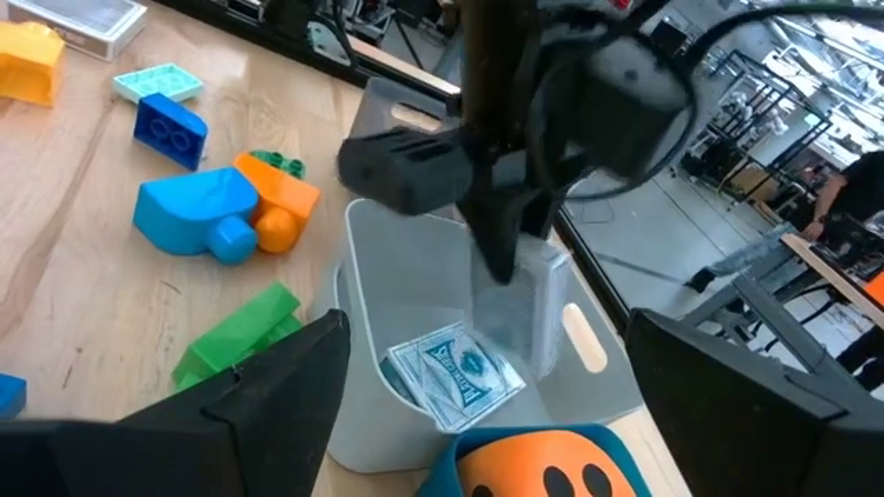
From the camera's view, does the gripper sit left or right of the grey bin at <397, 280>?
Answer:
Right.
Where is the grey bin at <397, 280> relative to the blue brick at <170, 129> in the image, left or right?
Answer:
Right.
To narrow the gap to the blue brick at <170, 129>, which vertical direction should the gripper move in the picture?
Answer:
Up.
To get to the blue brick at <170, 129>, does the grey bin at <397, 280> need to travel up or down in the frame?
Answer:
Up.
